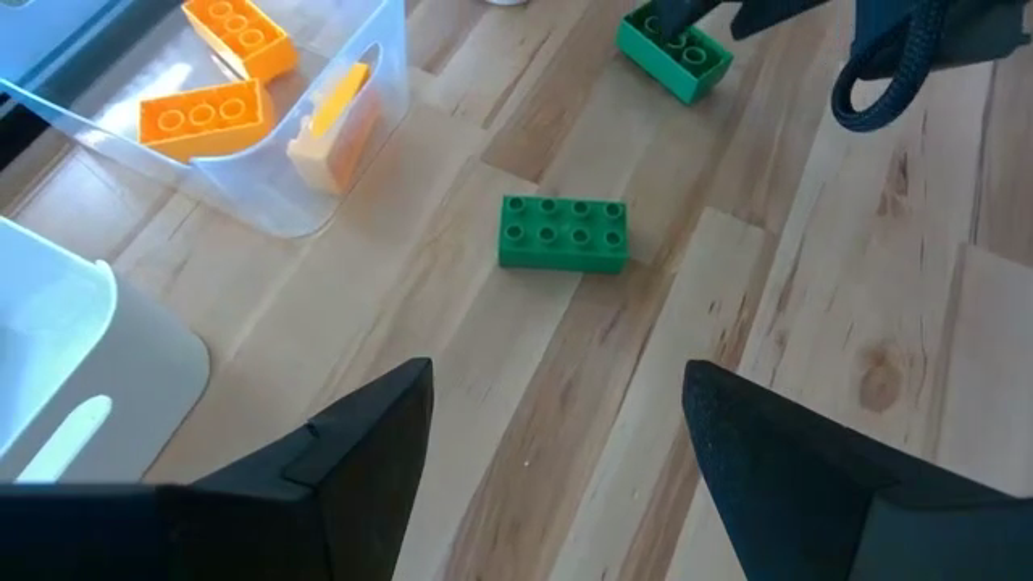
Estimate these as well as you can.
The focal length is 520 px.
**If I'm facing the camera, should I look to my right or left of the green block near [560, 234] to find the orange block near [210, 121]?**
Right

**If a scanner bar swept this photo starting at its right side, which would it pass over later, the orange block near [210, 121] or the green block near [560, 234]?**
The orange block

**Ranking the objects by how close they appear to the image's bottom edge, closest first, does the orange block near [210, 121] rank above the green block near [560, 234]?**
No

